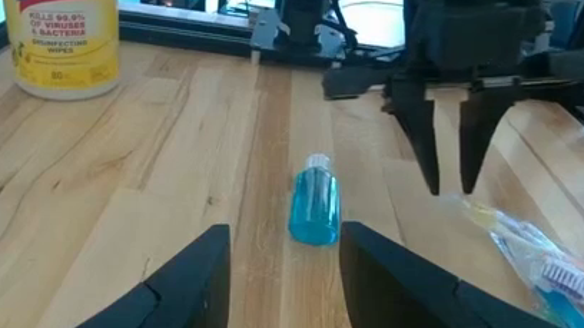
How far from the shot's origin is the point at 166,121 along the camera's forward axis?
17.55 inches

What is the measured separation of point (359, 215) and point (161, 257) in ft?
0.517

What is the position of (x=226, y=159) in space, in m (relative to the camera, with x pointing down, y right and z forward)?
(-0.004, -0.058, 0.406)

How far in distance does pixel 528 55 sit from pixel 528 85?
2.7cm

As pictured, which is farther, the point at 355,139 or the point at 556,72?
the point at 355,139

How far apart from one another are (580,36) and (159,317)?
686 millimetres

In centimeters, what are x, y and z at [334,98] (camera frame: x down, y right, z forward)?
(-4.8, 3.0, 34.1)

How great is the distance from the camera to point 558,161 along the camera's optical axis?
0.506 m

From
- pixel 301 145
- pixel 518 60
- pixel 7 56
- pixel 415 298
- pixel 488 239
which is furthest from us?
pixel 7 56

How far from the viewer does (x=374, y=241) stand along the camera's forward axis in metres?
0.096

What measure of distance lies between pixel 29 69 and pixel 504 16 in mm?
401

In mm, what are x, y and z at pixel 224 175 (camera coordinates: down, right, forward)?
(9, -58, 384)

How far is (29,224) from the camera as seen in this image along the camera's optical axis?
29.8 cm

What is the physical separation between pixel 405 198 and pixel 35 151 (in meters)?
0.314

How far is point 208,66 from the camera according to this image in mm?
580

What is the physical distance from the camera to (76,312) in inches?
9.76

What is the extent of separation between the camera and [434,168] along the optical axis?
354 millimetres

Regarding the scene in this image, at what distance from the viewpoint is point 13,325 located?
0.234m

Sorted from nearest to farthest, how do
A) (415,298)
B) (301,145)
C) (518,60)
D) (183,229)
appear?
1. (415,298)
2. (518,60)
3. (183,229)
4. (301,145)

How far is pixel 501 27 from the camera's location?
28.7cm

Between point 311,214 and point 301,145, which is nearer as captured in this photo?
point 311,214

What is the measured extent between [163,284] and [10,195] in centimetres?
30.7

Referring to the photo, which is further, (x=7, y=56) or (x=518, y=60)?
(x=7, y=56)
